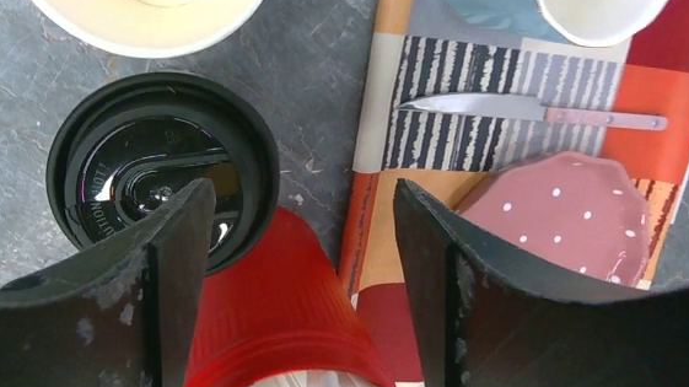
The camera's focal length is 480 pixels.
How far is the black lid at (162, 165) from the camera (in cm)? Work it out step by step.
Physical size ≈ 8.6 cm
Endpoints: (52, 145), (278, 188)
Size in the image = √((278 - 52)² + (188 - 145)²) = 230 px
Distance = focal length × physical size / size in the image = 480 × 8.6 / 230 = 17.9 cm
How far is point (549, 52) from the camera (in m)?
0.347
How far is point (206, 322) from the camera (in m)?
0.217
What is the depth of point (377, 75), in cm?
30.9
